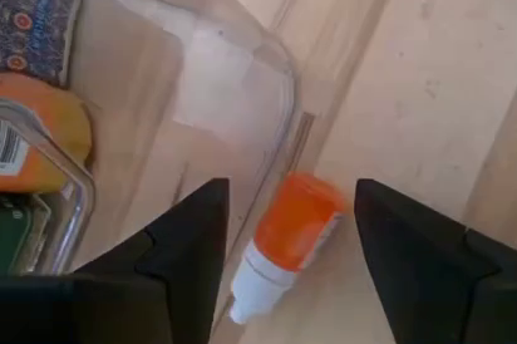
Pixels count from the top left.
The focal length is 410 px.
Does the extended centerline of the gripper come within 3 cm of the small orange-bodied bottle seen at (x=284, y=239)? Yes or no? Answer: yes
